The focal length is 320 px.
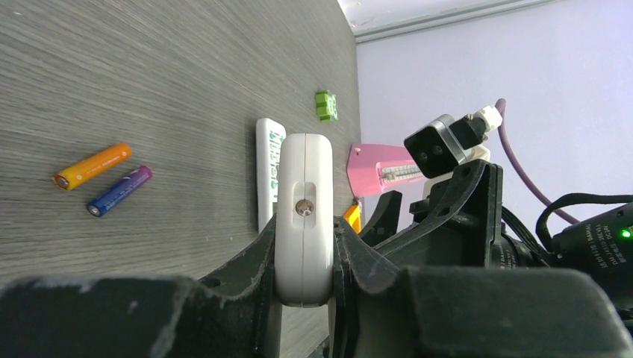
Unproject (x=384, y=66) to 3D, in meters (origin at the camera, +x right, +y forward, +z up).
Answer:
(0.195, 0.928, 0.326)

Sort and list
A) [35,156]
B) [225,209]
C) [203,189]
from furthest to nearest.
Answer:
[225,209], [203,189], [35,156]

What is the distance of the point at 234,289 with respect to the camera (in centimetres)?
6.6

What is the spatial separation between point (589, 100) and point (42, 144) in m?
0.99

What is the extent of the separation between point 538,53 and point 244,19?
78.0 centimetres

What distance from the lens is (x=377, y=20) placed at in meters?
0.89

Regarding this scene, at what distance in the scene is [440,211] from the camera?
18.4 cm

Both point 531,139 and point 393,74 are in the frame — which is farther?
point 393,74

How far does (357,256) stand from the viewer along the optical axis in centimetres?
9.3

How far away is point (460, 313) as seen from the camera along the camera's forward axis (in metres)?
0.03

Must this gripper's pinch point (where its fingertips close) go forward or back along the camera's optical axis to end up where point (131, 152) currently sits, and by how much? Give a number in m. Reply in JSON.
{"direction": "forward", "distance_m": 0.050}

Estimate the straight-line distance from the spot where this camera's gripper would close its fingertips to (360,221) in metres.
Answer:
0.66

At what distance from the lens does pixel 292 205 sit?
10.1 centimetres

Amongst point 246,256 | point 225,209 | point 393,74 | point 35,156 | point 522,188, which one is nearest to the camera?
point 246,256

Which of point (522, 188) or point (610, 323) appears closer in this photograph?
point (610, 323)

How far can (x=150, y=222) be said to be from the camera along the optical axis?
0.720 feet

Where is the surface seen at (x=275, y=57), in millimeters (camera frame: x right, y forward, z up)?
(-54, 425, 161)

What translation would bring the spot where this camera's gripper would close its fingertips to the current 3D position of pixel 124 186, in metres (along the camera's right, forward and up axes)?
(-0.113, 0.044, 0.014)

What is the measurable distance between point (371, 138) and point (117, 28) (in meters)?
0.77

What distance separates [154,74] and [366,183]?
552mm

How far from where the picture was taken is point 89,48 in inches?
7.44

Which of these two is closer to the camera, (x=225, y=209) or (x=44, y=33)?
(x=44, y=33)

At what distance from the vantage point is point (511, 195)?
77.6 centimetres

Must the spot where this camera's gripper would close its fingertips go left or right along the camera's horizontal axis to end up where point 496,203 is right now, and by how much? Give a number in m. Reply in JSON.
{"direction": "right", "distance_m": 0.105}

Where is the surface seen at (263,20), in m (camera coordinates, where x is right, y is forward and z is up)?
(-0.066, 0.397, 0.197)

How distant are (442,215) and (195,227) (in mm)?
187

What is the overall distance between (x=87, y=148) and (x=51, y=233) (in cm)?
5.0
